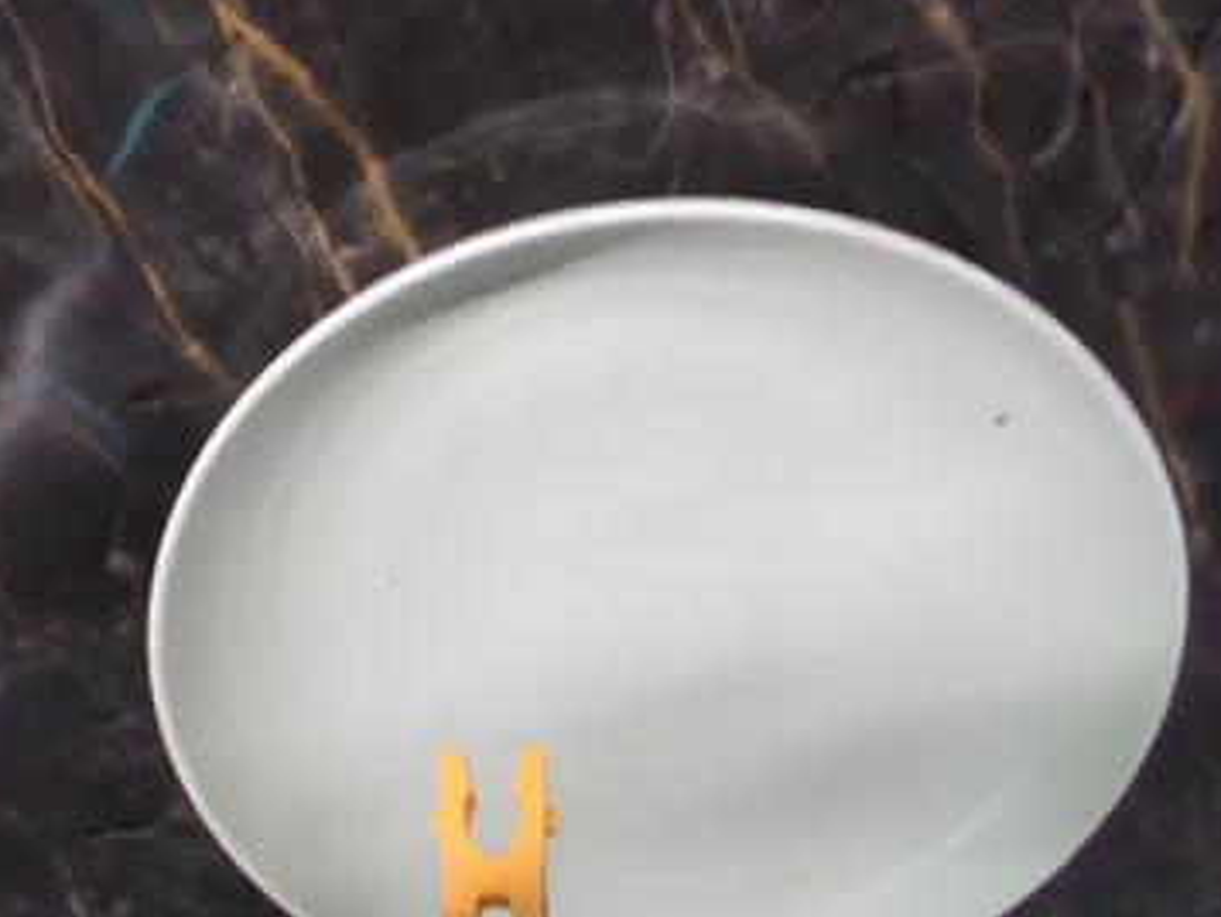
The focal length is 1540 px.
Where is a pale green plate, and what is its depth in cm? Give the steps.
Location: (788, 521)
Edge pixels: (170, 523), (1181, 651)
Size in the image = sqrt((1181 - 170)**2 + (651 - 523)**2) = 1019 px
Physical size ~ 19.1 cm
Depth = focal length * physical size / size in the image = 1540 * 19.1 / 1019 = 28.9 cm
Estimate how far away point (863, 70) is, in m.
0.265
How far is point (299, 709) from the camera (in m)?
0.327
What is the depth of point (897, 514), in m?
0.308
